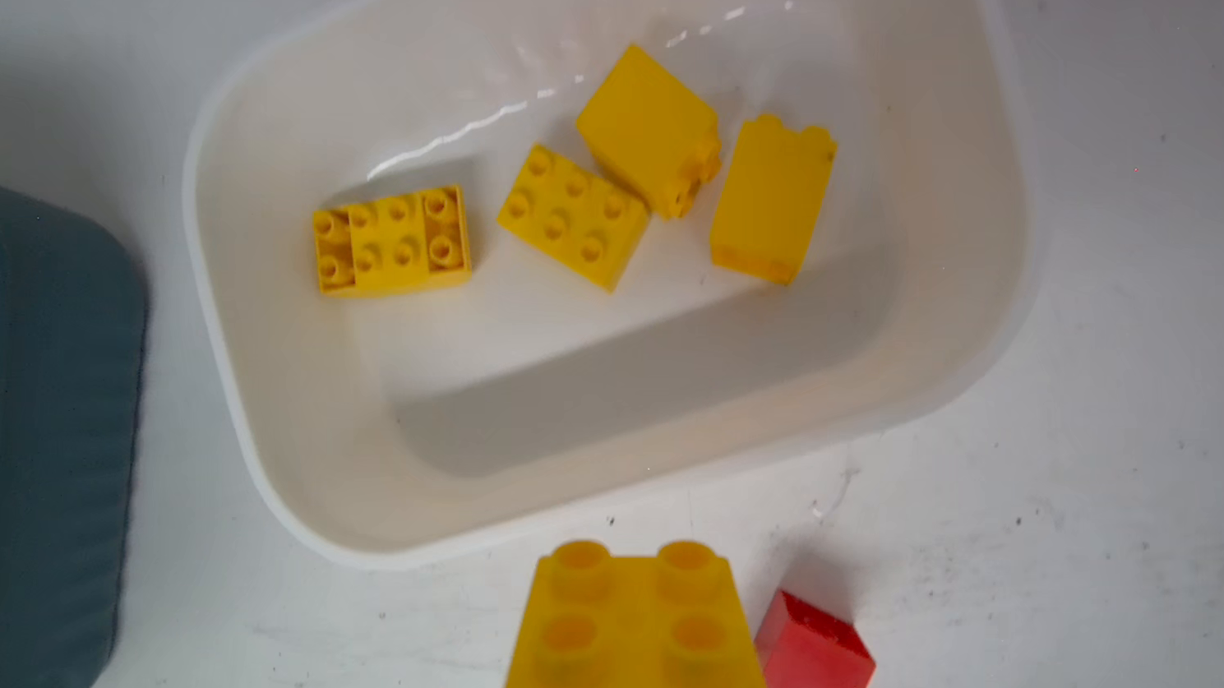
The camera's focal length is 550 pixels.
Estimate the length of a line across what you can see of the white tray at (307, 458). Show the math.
Physical span ≈ 24.3 cm
Edges: (205, 318), (1016, 79)
Span in pixels = √((1016 - 205)² + (318 - 79)²) = 845 px
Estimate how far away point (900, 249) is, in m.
0.202
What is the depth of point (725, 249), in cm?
18.7
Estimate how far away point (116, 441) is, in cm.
25.0
